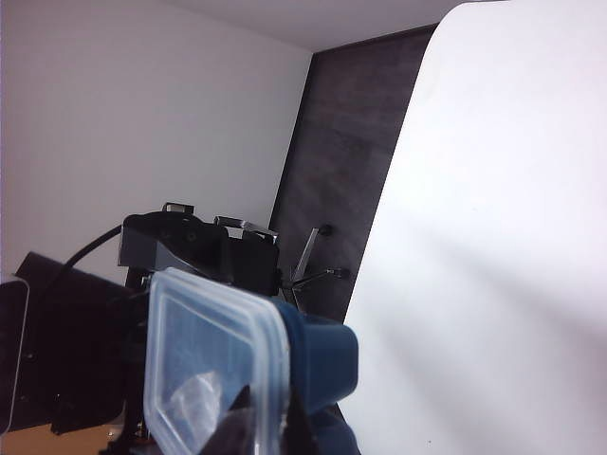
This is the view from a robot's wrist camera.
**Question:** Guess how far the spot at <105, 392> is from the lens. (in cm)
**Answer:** 24.8 cm

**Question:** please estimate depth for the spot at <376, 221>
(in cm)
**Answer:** 50.7 cm

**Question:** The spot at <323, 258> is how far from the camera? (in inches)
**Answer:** 81.0 in

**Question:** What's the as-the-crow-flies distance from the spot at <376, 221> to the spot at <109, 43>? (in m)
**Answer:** 2.167 m

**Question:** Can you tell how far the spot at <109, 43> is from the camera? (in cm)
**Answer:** 215.8 cm

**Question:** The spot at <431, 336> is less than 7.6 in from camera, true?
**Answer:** no

